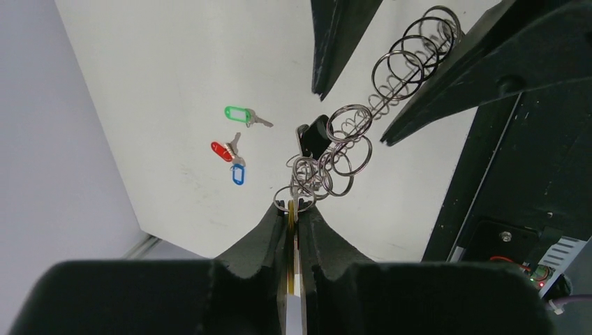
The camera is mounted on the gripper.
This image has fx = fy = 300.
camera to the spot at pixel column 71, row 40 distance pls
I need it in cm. That's 56.4 cm.
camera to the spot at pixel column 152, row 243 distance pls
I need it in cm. That's 83.1 cm.
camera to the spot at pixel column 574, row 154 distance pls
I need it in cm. That's 32.0 cm.
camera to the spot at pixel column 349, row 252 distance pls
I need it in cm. That's 8.4 cm.
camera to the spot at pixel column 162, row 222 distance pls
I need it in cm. That's 76.5 cm.
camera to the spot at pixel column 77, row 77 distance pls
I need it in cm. That's 59.4 cm.
